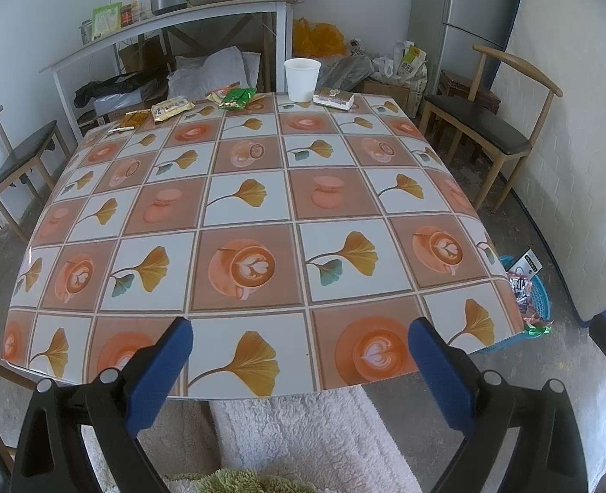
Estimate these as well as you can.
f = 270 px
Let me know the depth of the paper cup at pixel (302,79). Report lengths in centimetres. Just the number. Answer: 44.2
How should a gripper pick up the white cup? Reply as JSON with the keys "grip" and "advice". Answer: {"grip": "gentle", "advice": "Close lightly around the sides, keep it upright in case it holds liquid, and avoid crushing it."}
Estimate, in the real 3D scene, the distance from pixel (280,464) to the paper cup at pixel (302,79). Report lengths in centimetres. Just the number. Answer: 57.7
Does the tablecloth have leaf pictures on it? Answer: Yes, several of its squares show yellow leaves.
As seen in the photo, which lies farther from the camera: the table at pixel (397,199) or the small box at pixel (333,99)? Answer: small box
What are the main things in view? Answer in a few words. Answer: Table, white cup, packets, chairs, bags, blue basket
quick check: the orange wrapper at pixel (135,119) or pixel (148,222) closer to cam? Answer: pixel (148,222)
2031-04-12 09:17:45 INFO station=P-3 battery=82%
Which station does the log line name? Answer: The log line names station P-3.
